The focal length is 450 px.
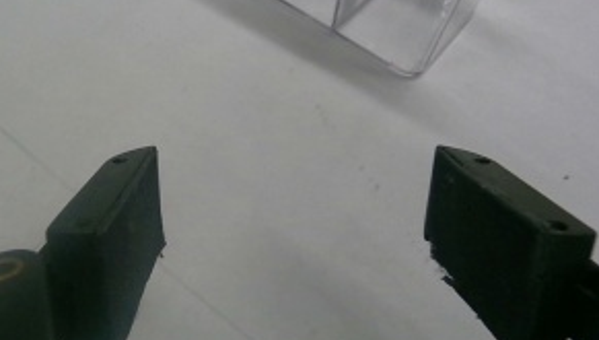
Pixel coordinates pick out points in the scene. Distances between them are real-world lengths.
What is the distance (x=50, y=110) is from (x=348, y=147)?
0.124 meters

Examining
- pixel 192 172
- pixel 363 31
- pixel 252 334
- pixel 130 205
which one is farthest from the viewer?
pixel 363 31

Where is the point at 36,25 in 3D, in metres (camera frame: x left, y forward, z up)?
(0.124, 0.196, 0.068)

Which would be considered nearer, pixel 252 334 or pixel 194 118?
pixel 252 334

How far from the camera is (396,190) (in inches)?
6.89

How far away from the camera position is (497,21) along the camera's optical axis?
220mm

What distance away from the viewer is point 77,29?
197 mm

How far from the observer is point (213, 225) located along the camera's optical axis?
0.161m

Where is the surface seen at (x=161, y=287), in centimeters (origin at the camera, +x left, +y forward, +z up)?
(4.7, 15.0, -4.0)

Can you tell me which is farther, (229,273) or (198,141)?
(198,141)

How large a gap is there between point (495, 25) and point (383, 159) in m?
0.096

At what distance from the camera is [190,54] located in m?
0.196

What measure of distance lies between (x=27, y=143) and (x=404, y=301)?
6.07 inches

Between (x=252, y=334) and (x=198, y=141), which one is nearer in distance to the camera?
(x=252, y=334)

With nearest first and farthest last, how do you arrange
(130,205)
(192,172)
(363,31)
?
(130,205) < (192,172) < (363,31)

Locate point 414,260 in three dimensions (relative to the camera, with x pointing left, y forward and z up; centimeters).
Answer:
(-4.0, 16.3, -3.2)

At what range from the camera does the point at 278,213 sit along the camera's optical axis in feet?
0.544

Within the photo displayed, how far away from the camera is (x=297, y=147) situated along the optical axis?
179mm

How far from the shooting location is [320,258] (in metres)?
0.160

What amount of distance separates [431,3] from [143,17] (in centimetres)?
14.0

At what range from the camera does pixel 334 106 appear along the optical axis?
0.190 m

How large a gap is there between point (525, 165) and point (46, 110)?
0.642 feet

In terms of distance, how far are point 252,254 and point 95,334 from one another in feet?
0.297
